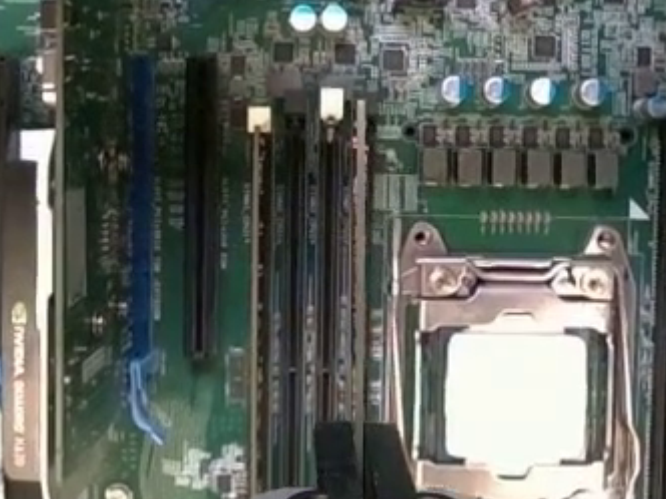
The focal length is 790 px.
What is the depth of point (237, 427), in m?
0.245
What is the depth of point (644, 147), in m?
0.241
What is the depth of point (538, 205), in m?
0.241
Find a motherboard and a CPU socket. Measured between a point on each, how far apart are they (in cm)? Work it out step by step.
Motherboard: at (123, 211), depth ≈ 22.1 cm
CPU socket: at (510, 351), depth ≈ 23.8 cm
Offset in the image plane ≈ 12.1 cm
Depth offset = 23.8 - 22.1 = 1.7 cm
Total distance = sqrt(offset in the image plane^2 + depth offset^2) = sqrt(12.1^2 + 1.7^2) = 12.2 cm
